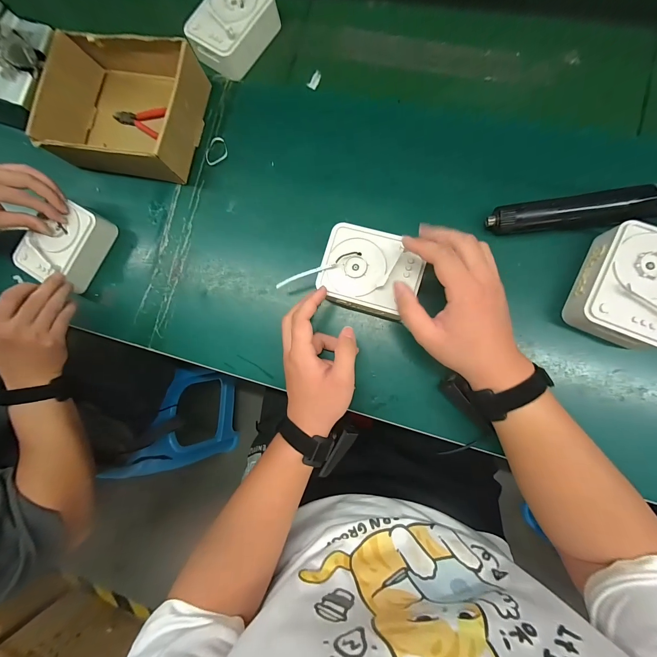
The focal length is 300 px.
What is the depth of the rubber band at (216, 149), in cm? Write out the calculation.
Endpoints: (215, 136), (215, 166)
Physical size ≈ 4.6 cm
Size in the image = 166 − 136 = 30 px
Depth = focal length × physical size ÷ size in the image = 300 × 4.6 ÷ 30 = 46.0 cm
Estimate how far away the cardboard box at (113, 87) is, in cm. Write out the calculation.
Endpoints: (36, 89), (205, 115)
Physical size ≈ 26.0 cm
Size in the image = √((205 − 36)² + (115 − 89)²) = 171 px
Depth = focal length × physical size ÷ size in the image = 300 × 26.0 ÷ 171 = 45.6 cm
